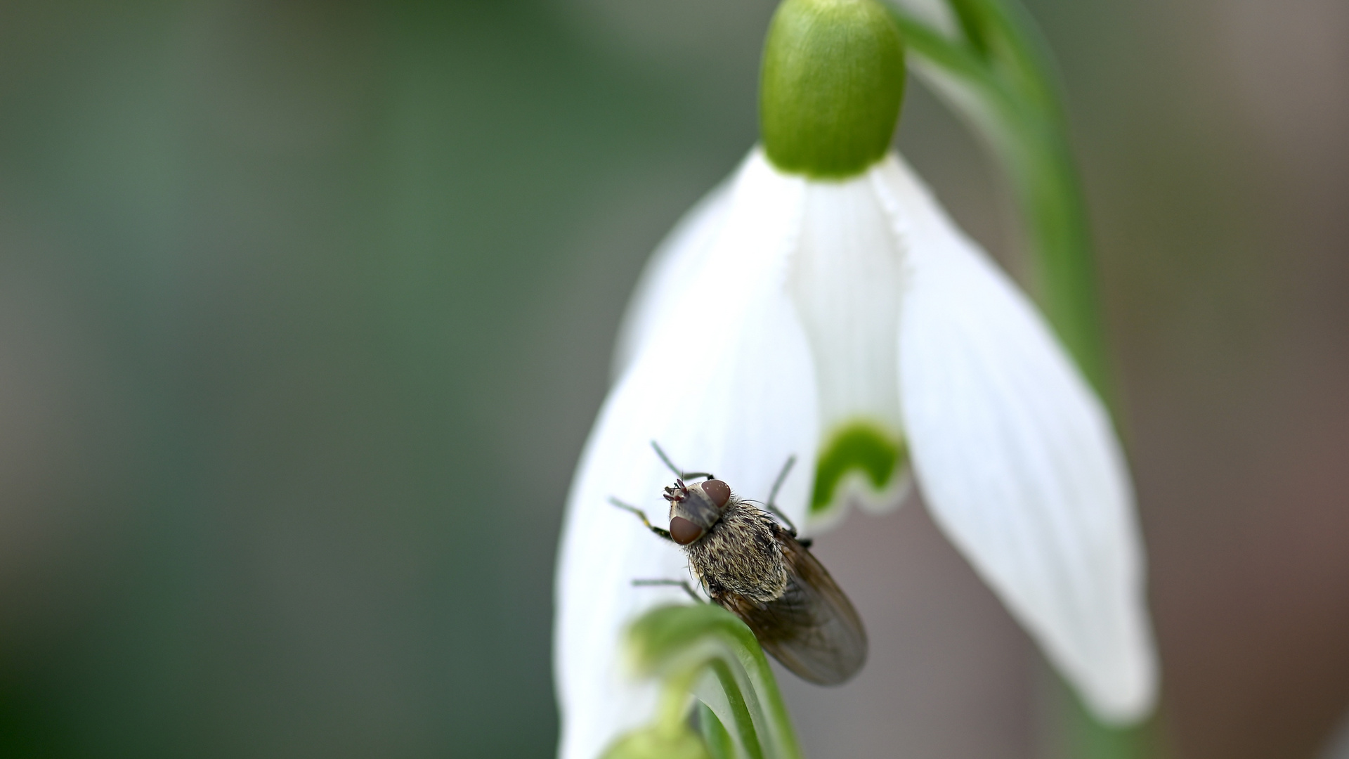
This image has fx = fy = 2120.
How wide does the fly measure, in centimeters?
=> 0.3 centimetres
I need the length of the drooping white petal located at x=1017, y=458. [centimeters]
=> 2.0 centimetres
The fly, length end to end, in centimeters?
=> 1.0 centimetres
